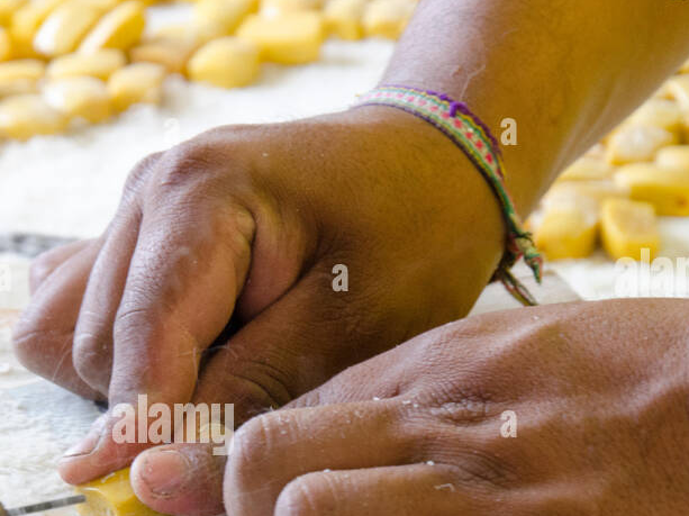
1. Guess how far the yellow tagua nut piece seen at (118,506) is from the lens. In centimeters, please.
52.1 cm
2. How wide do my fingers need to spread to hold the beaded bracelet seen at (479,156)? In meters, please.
0.008 m
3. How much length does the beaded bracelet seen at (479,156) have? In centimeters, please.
6.7 cm
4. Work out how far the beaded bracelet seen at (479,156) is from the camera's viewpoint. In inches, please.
23.2 in
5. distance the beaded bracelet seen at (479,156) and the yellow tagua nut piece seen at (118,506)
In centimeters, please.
15.6 cm
